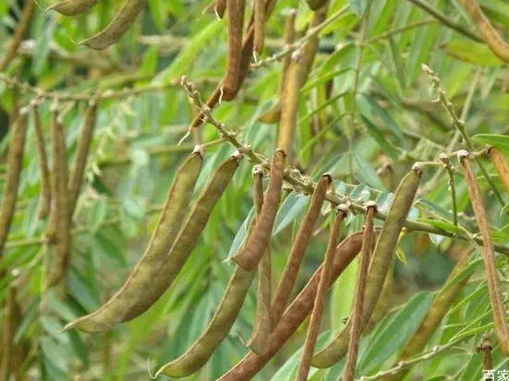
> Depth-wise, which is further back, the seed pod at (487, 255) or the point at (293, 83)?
the point at (293, 83)
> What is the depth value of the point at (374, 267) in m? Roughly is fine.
~0.77 meters
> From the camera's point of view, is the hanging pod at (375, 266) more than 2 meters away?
no
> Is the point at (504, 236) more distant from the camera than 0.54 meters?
yes
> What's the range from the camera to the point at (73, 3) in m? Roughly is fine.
~0.83 meters
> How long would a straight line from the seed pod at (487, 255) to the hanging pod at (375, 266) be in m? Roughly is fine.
~0.05 meters
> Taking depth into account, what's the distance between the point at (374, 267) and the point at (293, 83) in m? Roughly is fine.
~0.29 meters
